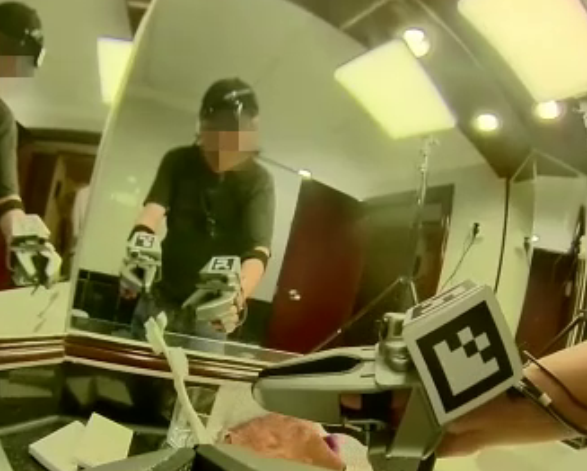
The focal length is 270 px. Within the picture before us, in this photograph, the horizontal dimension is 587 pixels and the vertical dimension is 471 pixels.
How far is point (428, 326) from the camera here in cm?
16.5

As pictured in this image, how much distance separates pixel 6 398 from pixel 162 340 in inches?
8.55

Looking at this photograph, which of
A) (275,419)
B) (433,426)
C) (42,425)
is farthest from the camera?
(275,419)

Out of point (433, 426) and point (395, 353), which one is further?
point (395, 353)

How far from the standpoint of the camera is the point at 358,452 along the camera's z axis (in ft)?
1.311

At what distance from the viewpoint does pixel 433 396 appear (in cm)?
15.1

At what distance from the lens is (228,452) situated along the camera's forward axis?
0.078 meters

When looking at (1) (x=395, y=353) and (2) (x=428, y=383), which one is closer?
(2) (x=428, y=383)

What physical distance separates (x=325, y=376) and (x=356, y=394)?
2.8cm

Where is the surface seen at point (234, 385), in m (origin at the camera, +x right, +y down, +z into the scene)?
(-0.079, 0.227, 0.366)

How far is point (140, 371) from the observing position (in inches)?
11.35

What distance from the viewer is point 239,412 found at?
368mm

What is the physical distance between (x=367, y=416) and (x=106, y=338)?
0.317 metres

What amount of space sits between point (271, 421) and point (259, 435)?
0.136 feet

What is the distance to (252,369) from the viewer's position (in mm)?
386

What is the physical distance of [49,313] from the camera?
8.88 inches

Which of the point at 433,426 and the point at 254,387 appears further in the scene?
the point at 254,387

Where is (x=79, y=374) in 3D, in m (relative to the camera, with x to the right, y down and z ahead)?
(-0.273, 0.176, 0.246)

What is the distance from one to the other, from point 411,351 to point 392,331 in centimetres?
5.6

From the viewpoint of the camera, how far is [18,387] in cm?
17.1

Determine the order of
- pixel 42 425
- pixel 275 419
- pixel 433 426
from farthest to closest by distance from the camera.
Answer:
pixel 275 419
pixel 42 425
pixel 433 426

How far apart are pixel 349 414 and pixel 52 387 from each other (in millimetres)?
358

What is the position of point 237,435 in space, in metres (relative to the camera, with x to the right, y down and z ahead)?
(-0.064, 0.293, 0.327)
